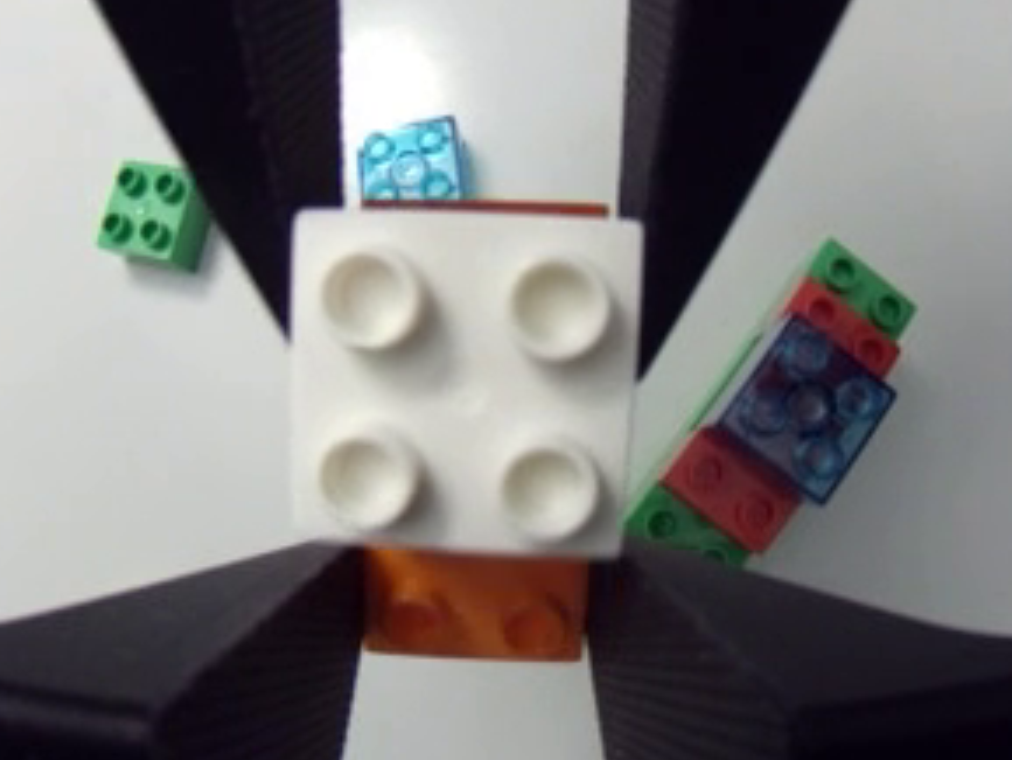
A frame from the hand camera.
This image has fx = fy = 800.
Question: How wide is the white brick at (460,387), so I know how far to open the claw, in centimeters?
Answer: 3.1 centimeters

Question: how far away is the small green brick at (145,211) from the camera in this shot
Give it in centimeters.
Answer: 24.5 centimeters

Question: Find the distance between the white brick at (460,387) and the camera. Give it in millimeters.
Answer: 71 millimeters

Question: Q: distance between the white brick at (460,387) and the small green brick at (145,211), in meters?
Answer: 0.208 meters

